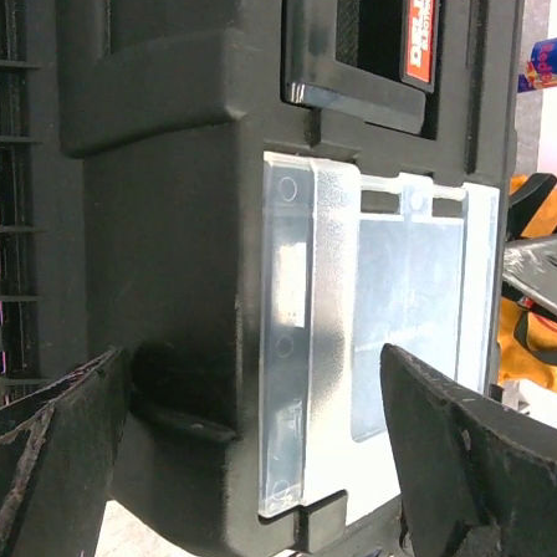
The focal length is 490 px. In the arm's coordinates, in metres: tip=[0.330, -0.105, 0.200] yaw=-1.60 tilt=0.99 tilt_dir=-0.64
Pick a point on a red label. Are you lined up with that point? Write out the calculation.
Red label: pixel (420, 32)
Where the gripper would land if it went straight down: (254, 356)
Offset right in the picture: about 0.060 m
Offset up in the picture: about 0.105 m
Picture right, in the arm's axes = (cos(yaw), sin(yaw)) = (cos(-1.60), sin(-1.60)) = (-0.029, -1.000)
Picture up, in the arm's axes = (-sin(yaw), cos(yaw)) = (1.000, -0.029)
Move = offset right * picture right + offset up * picture up = 0.060 * (-0.029, -1.000) + 0.105 * (1.000, -0.029) = (0.103, -0.063) m
Target = tip + move = (0.330, -0.105) + (0.103, -0.063) = (0.433, -0.168) m
Length of the move = sqrt(0.103^2 + (-0.063)^2) = 0.121 m
Lined up (within 0.02 m)? 0.121 >= 0.02, so no
